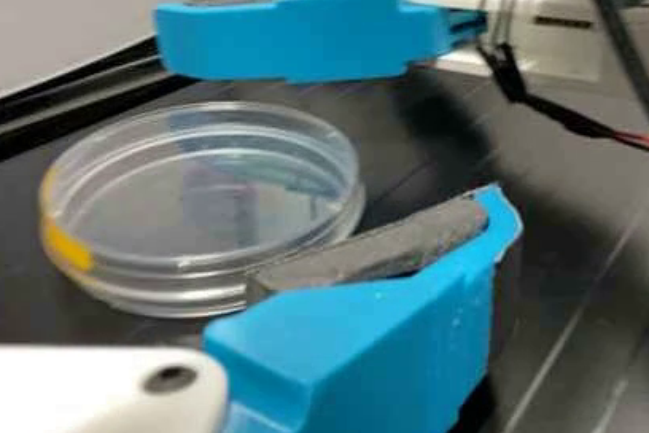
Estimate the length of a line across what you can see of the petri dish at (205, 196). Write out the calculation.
True span ≈ 8.9 cm
Edge pixels: (42, 243), (359, 175)
Span in pixels = √((359 − 42)² + (243 − 175)²) = 324 px
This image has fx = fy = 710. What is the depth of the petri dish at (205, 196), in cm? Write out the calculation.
Depth = focal length × true span / span in pixels = 710 × 8.9 / 324 = 19.5 cm
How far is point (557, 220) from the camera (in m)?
0.240
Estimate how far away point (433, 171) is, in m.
0.266
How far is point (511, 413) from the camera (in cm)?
16.5
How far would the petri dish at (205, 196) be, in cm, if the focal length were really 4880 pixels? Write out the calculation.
Depth = focal length × true span / span in pixels = 4880 × 8.9 / 324 = 134.0 cm
